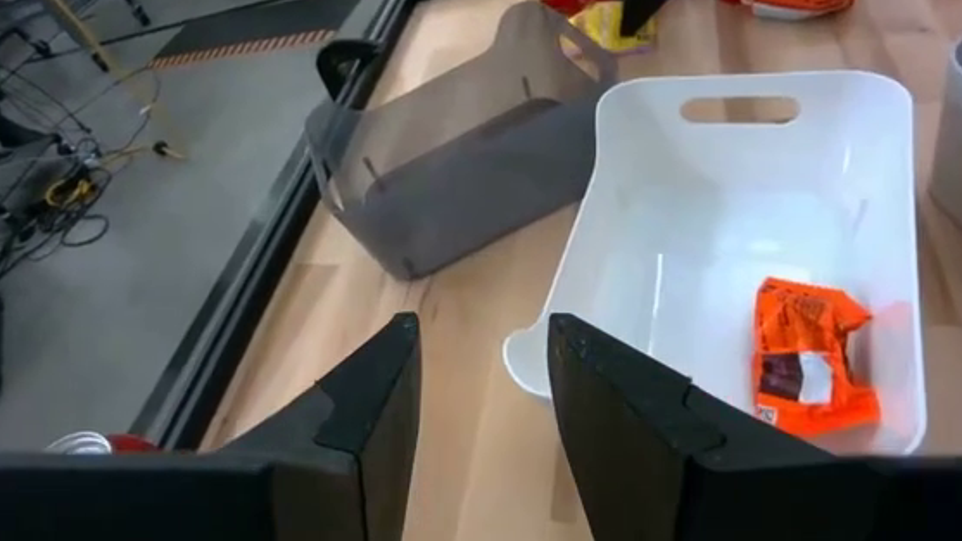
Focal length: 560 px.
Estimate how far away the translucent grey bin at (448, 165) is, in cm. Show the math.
True size: about 19.1 cm
Opposite edges: (334, 214), (614, 66)
Size in the image = sqrt((614 - 334)^2 + (214 - 66)^2) = 317 px
Distance = focal length * true size / size in the image = 560 * 19.1 / 317 = 33.7 cm
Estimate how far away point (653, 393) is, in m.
0.07
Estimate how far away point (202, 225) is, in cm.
214.0
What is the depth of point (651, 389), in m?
0.07
